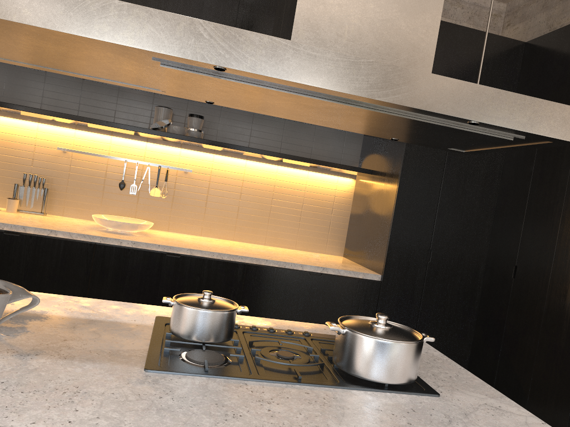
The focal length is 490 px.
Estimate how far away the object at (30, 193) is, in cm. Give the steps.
Edges: (31, 173), (31, 212)
True size: about 33.3 cm
Apparent size = 212 - 173 = 39 px
Distance from the camera = focal length * true size / apparent size = 490 * 33.3 / 39 = 418.4 cm
